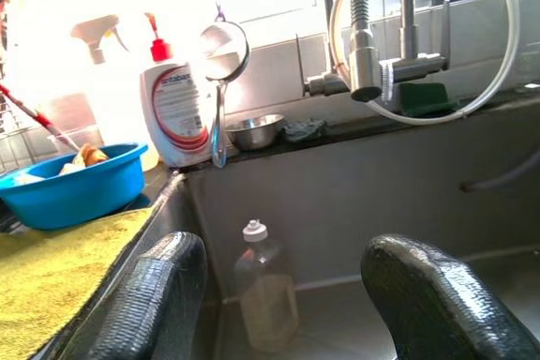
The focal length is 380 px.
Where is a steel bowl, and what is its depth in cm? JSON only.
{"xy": [253, 134], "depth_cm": 48.6}
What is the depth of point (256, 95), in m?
0.518
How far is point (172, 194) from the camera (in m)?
0.433
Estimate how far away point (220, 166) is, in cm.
49.7
